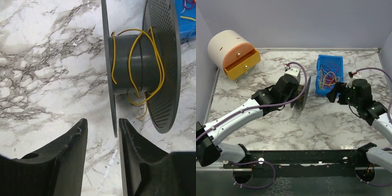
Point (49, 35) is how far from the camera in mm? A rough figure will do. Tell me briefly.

I'd estimate 373 millimetres.

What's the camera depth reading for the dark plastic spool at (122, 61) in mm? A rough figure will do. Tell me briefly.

212 millimetres or so.

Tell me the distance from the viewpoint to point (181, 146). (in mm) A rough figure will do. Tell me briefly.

Maybe 325 millimetres.

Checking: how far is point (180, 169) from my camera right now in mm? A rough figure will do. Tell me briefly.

Around 31 millimetres.

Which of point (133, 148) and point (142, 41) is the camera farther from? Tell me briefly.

Point (142, 41) is deeper.

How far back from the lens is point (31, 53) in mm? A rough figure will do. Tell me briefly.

The camera is 374 millimetres from point (31, 53).

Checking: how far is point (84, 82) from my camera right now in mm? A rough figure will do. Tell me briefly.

357 millimetres or so.

